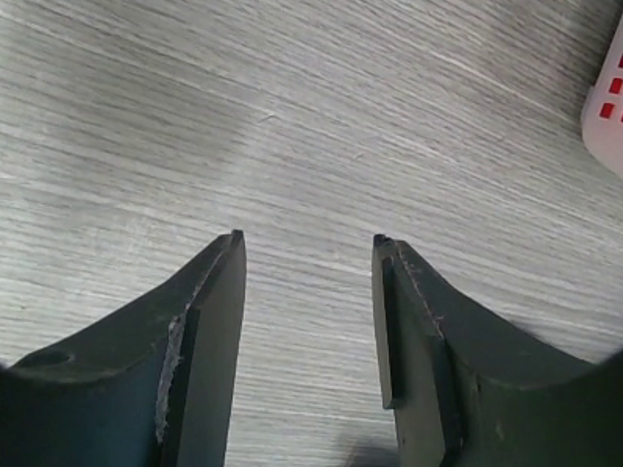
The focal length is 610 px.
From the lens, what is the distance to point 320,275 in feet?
0.791

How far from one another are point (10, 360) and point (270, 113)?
0.387ft

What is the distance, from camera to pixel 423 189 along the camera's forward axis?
0.246 m

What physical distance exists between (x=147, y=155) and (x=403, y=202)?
0.335ft

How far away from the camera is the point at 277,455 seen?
0.869 ft

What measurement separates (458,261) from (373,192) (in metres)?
0.057

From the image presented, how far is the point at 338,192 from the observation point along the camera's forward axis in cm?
23.1

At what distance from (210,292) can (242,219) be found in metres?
0.116

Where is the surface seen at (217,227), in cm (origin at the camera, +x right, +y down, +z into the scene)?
(-3.3, -0.3, 21.7)

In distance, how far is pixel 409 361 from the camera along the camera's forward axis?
0.103 m

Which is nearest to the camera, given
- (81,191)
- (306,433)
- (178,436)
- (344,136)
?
(178,436)

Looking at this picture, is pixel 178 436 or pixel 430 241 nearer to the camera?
pixel 178 436

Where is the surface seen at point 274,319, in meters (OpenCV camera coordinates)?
(-0.014, 0.033, 0.240)

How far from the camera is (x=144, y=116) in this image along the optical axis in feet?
0.631

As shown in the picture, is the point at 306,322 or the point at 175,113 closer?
the point at 175,113

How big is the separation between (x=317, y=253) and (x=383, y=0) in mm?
97

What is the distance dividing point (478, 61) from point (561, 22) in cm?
4.3

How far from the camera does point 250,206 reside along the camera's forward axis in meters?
0.219

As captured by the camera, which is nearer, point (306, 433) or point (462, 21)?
point (462, 21)

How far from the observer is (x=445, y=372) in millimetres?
76

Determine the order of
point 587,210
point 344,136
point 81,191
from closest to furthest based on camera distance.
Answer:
point 81,191
point 344,136
point 587,210

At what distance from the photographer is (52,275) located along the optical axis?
20.0 centimetres

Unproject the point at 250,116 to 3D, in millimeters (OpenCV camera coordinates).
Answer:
(-21, -40, 206)
